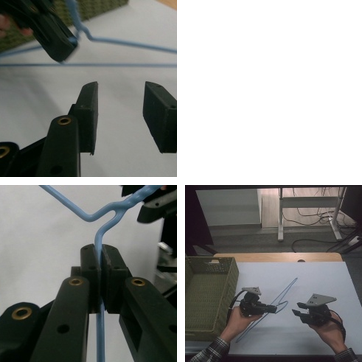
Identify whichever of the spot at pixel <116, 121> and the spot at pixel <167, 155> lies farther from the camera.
the spot at pixel <116, 121>
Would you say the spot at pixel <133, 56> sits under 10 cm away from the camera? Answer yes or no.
no
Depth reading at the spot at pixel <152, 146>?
20.3 cm
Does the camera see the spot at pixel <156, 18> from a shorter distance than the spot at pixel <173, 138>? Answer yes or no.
no
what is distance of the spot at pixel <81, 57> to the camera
31.6 cm
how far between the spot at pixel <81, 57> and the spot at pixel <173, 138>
26.3 cm
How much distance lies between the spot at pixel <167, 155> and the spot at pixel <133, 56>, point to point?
18.7 cm
